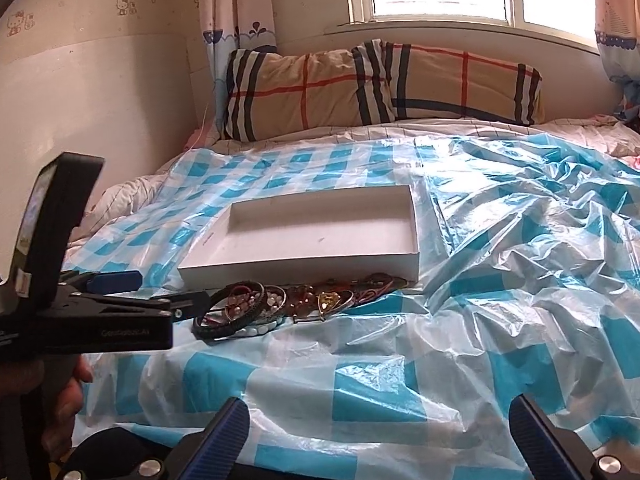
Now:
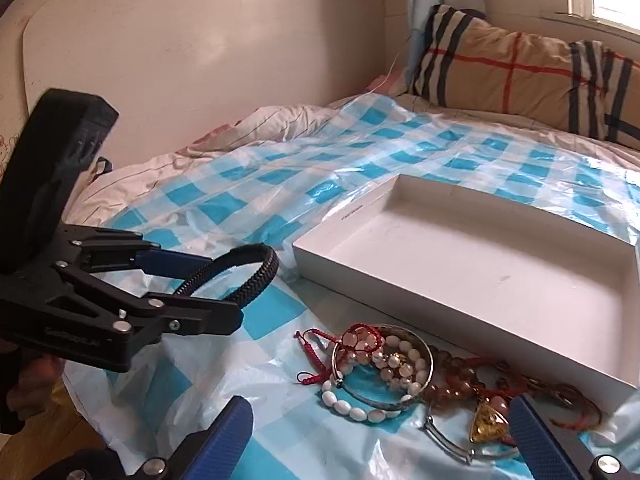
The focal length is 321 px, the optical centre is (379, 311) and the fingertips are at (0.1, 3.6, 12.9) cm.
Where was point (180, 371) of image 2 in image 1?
[139, 355]
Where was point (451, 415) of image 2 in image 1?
[307, 314]
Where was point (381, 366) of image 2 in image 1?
[256, 305]
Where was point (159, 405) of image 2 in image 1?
[132, 381]
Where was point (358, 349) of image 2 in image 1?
[240, 303]
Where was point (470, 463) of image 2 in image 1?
[324, 320]
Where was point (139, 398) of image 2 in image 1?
[112, 398]
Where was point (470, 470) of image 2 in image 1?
[325, 322]
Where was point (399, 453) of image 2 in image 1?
[283, 333]
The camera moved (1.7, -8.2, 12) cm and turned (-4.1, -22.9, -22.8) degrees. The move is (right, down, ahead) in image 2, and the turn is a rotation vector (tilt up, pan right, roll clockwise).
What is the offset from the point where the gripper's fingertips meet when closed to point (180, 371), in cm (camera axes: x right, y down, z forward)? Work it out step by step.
In image 1: (139, 355)
Lens distortion: too large to triangulate
Estimated depth ≈ 16.9 cm
Right of the camera ≈ -12.4 cm
Down from the camera ≈ 3.7 cm
From the fingertips = (right, down, depth) - fingertips = (-12.4, 3.7, 16.9) - (0.1, 3.6, 12.9) = (-12.5, 0.1, 4.0) cm
If I closed now, would that point be between the fingertips? no
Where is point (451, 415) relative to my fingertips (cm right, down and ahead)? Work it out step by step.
In image 1: (307, 314)
Lens distortion: small
With the camera's turn undone = (307, 314) rotated by (4.1, 22.9, 22.8) degrees = (443, 289)
Parallax in y = 289 - 415 = -126 px
Pixels from centre = 289 - 311 = -22 px
Depth = (focal length · move down - pixels from centre · move ahead) / parallax = (321 · (-8.2) - (-22) · 12) / (-126) = (-2632.2 - (-264)) / (-126) = -2368.2 / (-126) = 18.8 cm
Right of the camera ≈ 4.5 cm
Down from the camera ≈ 6.4 cm
From the fingertips = (right, down, depth) - fingertips = (4.5, 6.4, 18.8) - (0.1, 3.6, 12.9) = (4.4, 2.8, 5.9) cm
If I closed now, would that point be between the fingertips? no
